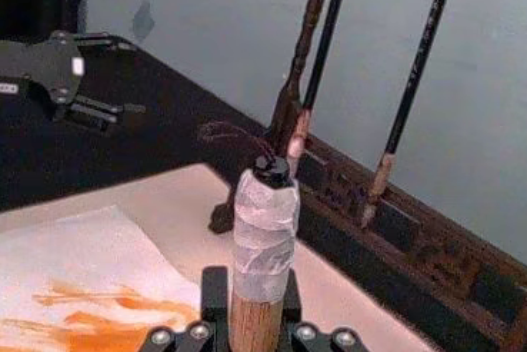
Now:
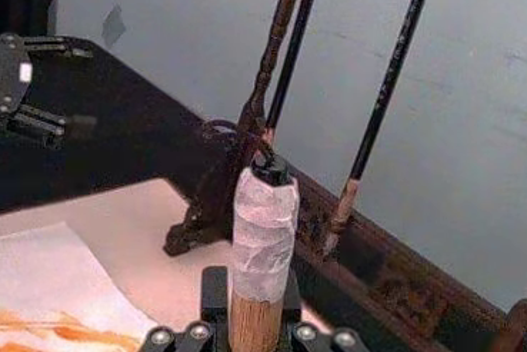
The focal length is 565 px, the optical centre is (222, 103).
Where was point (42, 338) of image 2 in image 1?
[106, 307]
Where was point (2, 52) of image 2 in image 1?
[55, 48]
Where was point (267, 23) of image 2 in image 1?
[298, 12]
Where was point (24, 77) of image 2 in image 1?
[77, 71]
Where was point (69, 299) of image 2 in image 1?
[126, 274]
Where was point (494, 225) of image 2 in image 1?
[522, 196]
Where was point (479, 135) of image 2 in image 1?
[505, 111]
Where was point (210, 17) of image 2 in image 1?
[239, 9]
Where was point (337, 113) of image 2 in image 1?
[366, 96]
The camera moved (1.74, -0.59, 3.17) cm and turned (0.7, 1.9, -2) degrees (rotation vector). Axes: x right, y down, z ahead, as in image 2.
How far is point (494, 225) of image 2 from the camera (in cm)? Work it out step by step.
In image 1: (522, 196)
Lens distortion: small
With the camera's turn undone = (522, 196) rotated by (-0.7, -1.9, 2) degrees = (496, 211)
Shift in y = 211 - 225 = -14 px
Pixels from centre = 211 - 103 = 108 px
Depth = (focal length * move down - pixels from centre * move ahead) / shift = (565 * (-0.59) - 108 * 3.17) / (-14) = (-333.35 - 342.36) / (-14) = -675.71 / (-14) = 48.3 cm
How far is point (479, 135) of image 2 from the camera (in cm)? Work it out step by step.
In image 1: (505, 111)
Lens distortion: small
With the camera's turn undone = (505, 111) rotated by (-0.7, -1.9, 2) degrees = (481, 127)
Shift in y = 127 - 135 = -8 px, too small to triangulate
Depth: about 48.7 cm
